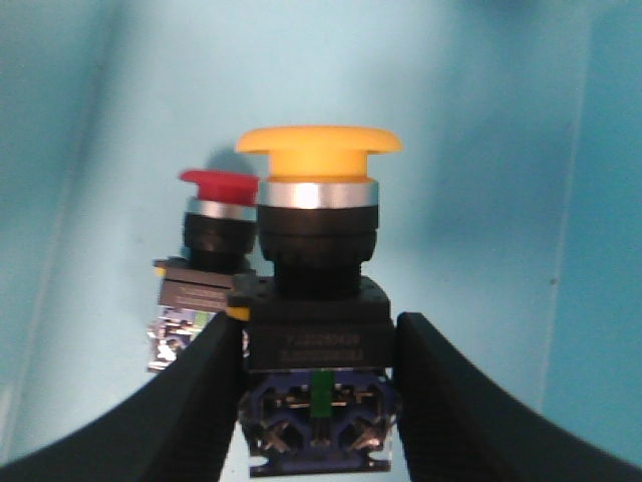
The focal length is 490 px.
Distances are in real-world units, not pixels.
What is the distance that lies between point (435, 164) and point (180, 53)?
12.5 cm

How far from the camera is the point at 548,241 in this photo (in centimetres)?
22.2

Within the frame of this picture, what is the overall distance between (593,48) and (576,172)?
0.06 m

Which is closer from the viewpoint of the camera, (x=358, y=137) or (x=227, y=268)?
(x=358, y=137)

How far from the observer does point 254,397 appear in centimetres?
11.1

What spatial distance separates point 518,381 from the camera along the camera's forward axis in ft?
0.72

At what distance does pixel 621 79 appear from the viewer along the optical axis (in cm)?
19.9

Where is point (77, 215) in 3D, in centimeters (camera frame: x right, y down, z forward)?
(-10.5, -0.6, 21.7)

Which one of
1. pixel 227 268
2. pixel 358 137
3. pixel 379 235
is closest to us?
pixel 358 137

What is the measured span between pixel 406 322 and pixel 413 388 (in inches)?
0.57

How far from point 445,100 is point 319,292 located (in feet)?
0.48

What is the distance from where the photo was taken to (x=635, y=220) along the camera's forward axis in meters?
0.18

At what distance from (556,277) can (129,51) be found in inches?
8.43

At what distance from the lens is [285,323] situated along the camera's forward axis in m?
0.11

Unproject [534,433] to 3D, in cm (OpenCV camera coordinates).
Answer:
(3.0, 2.8, 6.9)

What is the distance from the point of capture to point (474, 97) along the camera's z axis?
22.7cm

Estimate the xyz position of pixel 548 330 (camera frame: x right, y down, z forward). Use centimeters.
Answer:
(10.1, 4.5, 21.9)

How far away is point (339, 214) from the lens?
10.9 cm

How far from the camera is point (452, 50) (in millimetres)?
228

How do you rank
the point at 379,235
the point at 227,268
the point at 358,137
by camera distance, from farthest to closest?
the point at 379,235 > the point at 227,268 > the point at 358,137

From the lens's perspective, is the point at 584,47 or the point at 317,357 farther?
the point at 584,47

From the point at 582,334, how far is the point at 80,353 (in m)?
0.21

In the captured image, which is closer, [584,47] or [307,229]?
[307,229]
